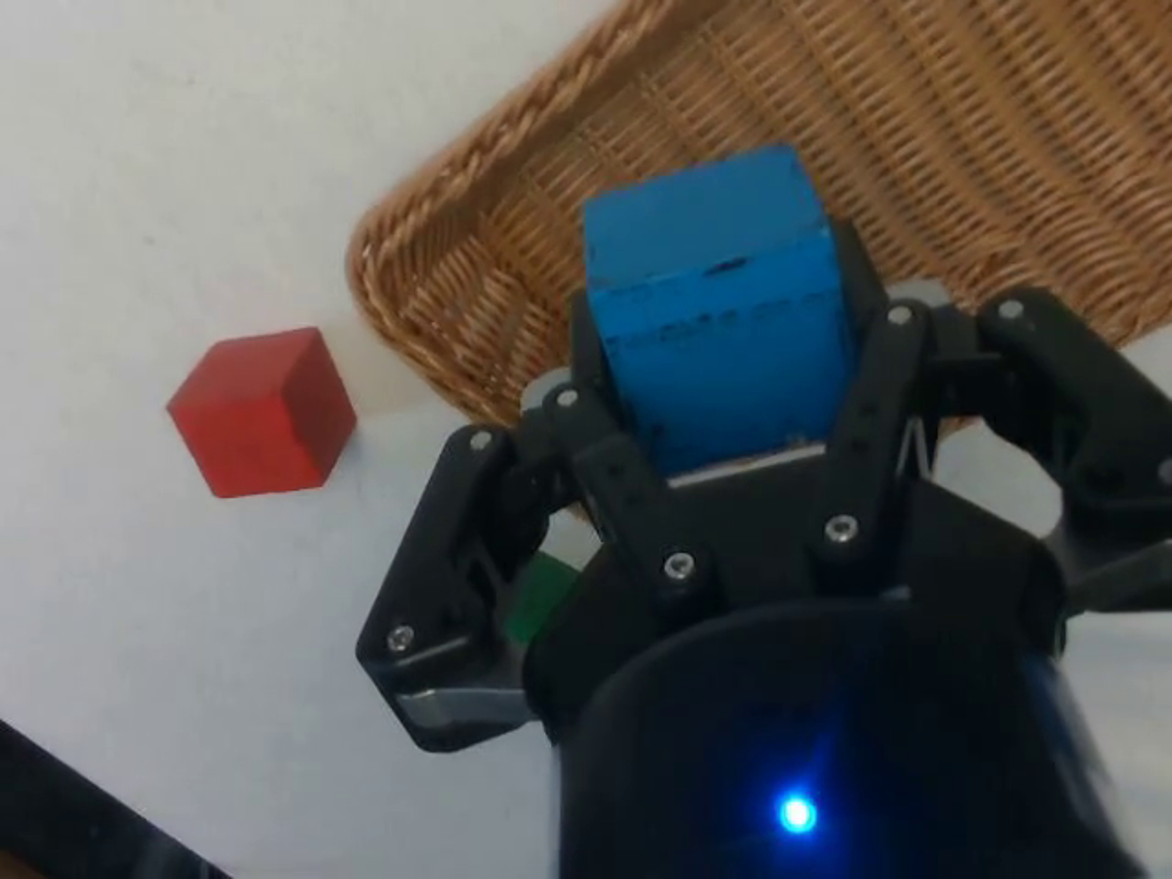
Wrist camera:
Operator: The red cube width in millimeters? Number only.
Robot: 74
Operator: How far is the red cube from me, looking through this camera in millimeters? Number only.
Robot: 437
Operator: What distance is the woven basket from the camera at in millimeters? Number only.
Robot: 390
